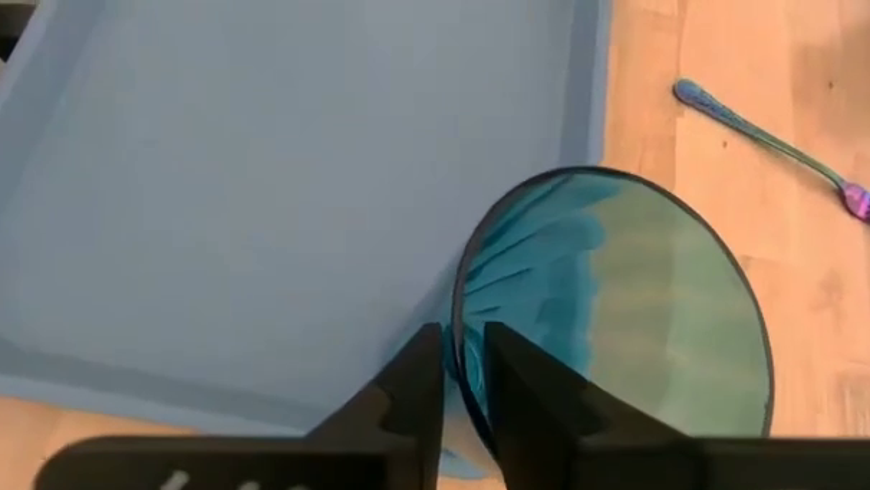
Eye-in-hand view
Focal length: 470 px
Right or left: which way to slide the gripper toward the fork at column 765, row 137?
right
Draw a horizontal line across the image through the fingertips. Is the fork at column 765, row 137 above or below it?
above
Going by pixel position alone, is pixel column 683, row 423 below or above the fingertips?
below
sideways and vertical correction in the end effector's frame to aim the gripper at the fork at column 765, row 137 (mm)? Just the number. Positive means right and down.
235, -23
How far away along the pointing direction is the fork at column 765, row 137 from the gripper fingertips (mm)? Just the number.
238
